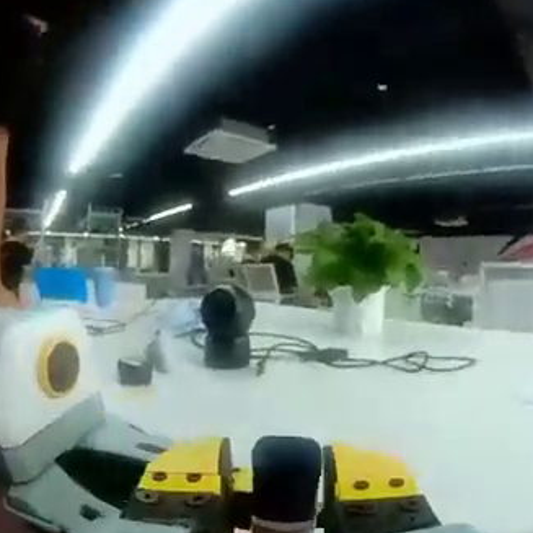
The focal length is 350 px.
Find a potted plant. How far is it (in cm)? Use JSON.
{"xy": [364, 258], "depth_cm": 81.5}
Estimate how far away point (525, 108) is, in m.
2.581
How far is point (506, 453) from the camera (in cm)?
25.0
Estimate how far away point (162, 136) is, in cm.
361.6
